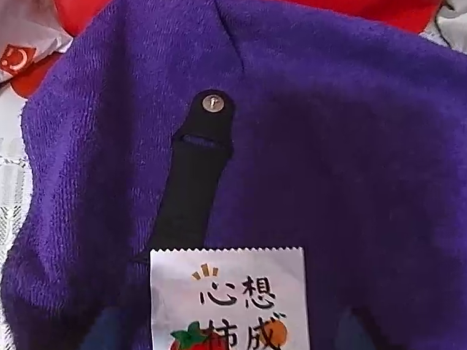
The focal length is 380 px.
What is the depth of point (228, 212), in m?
0.164
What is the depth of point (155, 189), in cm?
16.2
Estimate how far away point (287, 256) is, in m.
0.159
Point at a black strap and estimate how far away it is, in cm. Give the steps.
Location: (201, 143)
Edges: (170, 166), (219, 178)
Size in the image = √((219 − 170)² + (178 − 166)²) = 50 px
True size ≈ 2.2 cm
Depth = focal length × true size / size in the image = 380 × 2.2 / 50 = 16.7 cm
